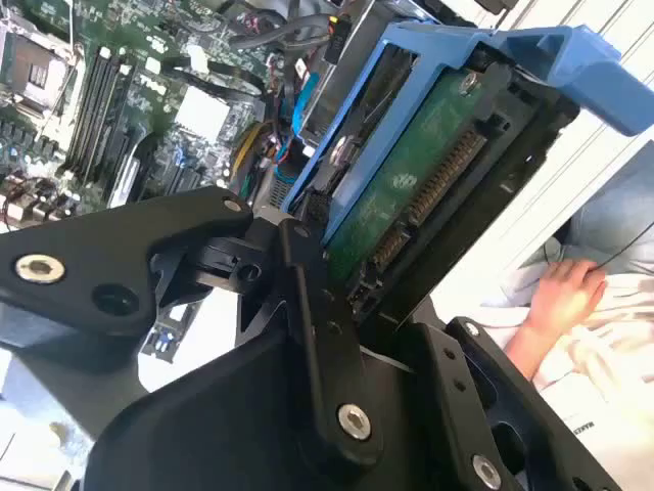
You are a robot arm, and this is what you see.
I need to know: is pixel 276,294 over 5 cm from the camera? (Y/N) Y.
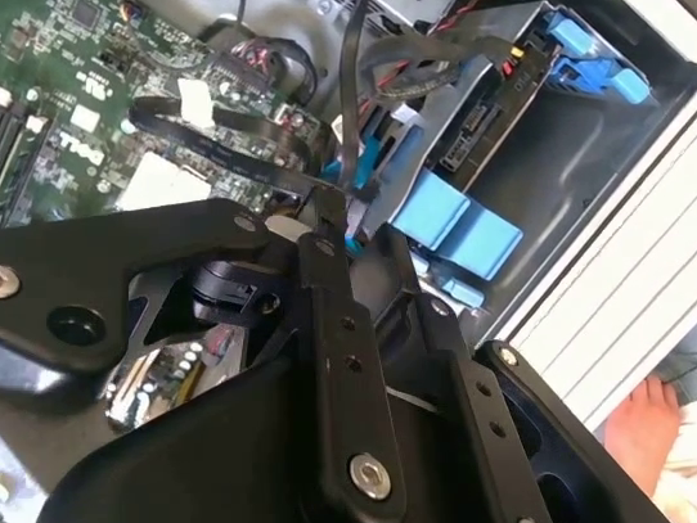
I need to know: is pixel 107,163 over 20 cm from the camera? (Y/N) Y.
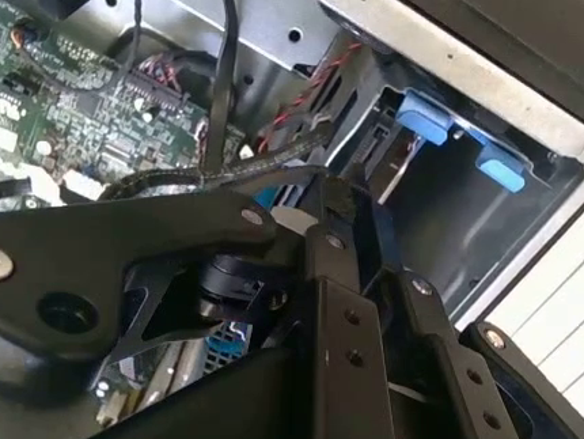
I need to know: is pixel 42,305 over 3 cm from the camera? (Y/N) Y.
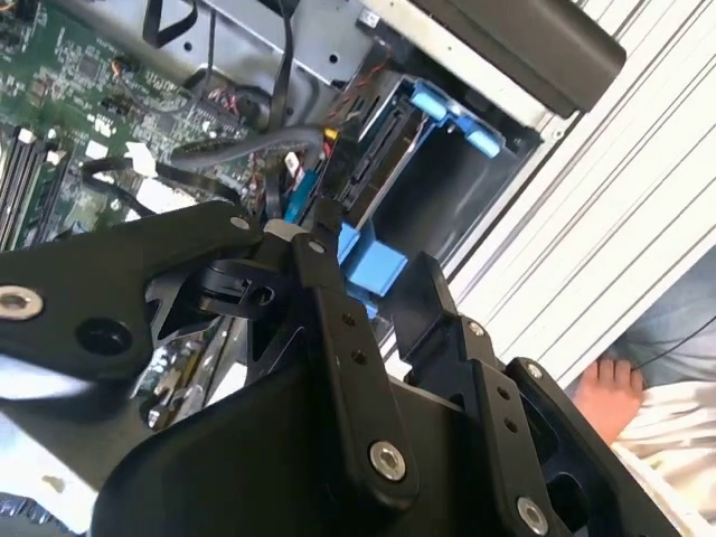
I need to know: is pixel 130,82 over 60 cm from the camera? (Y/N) N.
